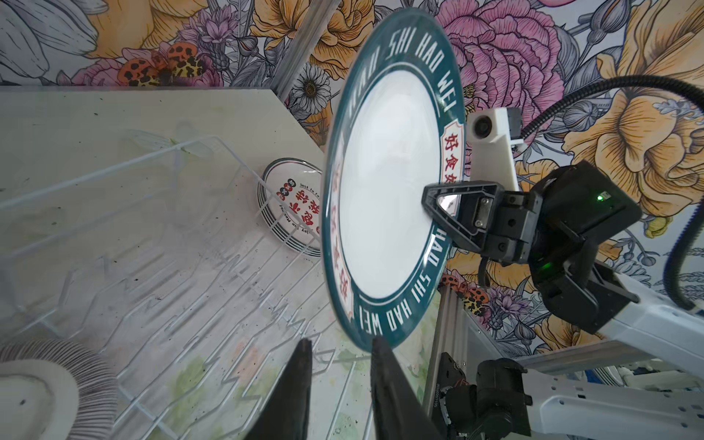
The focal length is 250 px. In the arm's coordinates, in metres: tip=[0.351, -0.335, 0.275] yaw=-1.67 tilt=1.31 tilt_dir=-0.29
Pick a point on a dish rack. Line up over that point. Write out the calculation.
Dish rack: pixel (145, 266)
Spot straight below the gripper: (183, 431)
Gap right in the image ≈ -0.099 m
Gap up in the image ≈ 0.136 m
Image right, in the arm's axes = (cos(yaw), sin(yaw)) = (cos(-1.67), sin(-1.67)) = (-0.099, -0.995)
Image up, in the arm's axes = (-sin(yaw), cos(yaw)) = (0.995, -0.099)
Move = gap right × image right + gap up × image up = -0.099 × (-0.099, -0.995) + 0.136 × (0.995, -0.099) = (0.145, 0.085) m
New position = tip + move = (0.351, -0.335) + (0.145, 0.085) = (0.496, -0.250) m
Length of the move = √(0.145² + 0.085²) = 0.168 m
Lined up before moving (within 0.02 m)? 0.168 ≥ 0.02, so no
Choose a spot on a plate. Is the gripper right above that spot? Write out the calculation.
Plate: pixel (289, 176)
Spot straight below the gripper: (183, 431)
Gap right in the image ≈ 0.037 m
Gap up in the image ≈ 0.364 m
Image right, in the arm's axes = (cos(yaw), sin(yaw)) = (cos(-1.67), sin(-1.67)) = (-0.099, -0.995)
Image up, in the arm's axes = (-sin(yaw), cos(yaw)) = (0.995, -0.099)
Move = gap right × image right + gap up × image up = 0.037 × (-0.099, -0.995) + 0.364 × (0.995, -0.099) = (0.359, -0.073) m
New position = tip + move = (0.351, -0.335) + (0.359, -0.073) = (0.710, -0.408) m
Length of the move = √(0.359² + (-0.073)²) = 0.366 m
Lined up (within 0.02 m)? 0.366 ≥ 0.02, so no
